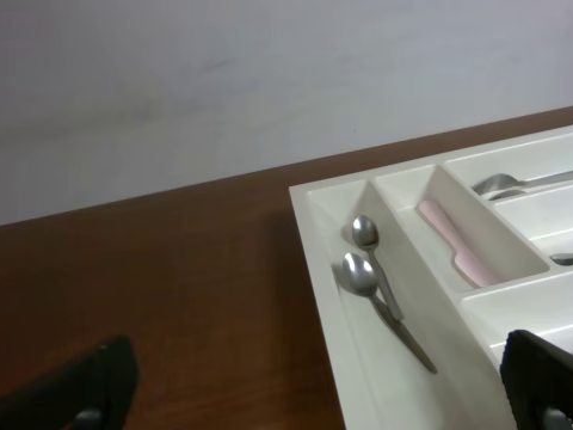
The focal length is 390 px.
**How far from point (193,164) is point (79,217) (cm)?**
Roughly 18.7 centimeters in a straight line.

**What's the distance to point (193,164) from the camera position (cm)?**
61.9 centimeters or so.

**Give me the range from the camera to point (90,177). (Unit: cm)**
Roughly 61.4 centimeters.

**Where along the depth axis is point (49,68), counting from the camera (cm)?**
I'd estimate 54.0 centimeters.

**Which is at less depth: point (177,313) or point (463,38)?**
The closer one is point (177,313).

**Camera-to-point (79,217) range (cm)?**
It's about 61.0 centimeters away.

